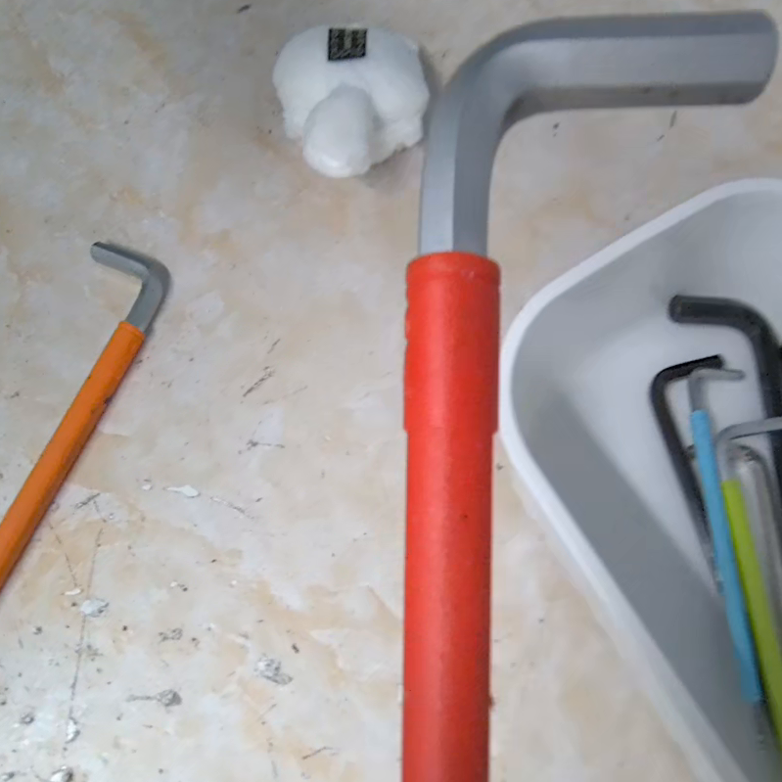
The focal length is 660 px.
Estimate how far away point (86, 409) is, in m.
0.280
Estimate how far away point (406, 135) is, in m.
0.301
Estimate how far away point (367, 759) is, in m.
0.247
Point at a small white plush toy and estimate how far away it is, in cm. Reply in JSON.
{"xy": [347, 71], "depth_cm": 29.0}
